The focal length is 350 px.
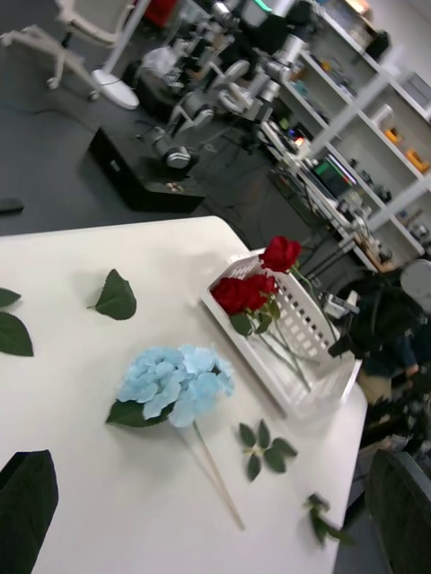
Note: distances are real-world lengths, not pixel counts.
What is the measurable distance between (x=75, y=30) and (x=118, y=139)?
0.960m

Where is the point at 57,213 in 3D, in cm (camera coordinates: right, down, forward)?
(-79.3, -37.3, 177.6)

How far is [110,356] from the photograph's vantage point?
1.746 ft

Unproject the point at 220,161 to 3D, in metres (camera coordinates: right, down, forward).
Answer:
(0.078, -1.424, 3.983)

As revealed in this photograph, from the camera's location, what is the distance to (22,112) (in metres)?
2.112

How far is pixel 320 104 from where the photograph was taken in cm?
556.6

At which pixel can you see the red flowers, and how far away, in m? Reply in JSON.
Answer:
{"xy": [247, 292], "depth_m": 0.765}

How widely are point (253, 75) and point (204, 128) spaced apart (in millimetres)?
2279

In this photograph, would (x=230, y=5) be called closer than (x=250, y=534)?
No

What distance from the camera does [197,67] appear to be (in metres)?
2.186

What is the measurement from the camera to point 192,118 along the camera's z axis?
87.08 inches

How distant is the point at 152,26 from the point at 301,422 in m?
6.120

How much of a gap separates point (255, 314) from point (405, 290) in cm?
31.5

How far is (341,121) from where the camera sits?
5444 millimetres

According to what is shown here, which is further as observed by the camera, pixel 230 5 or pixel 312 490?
pixel 230 5

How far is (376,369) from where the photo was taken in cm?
170.9

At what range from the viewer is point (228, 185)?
3.689 meters

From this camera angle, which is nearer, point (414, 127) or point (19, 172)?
point (19, 172)
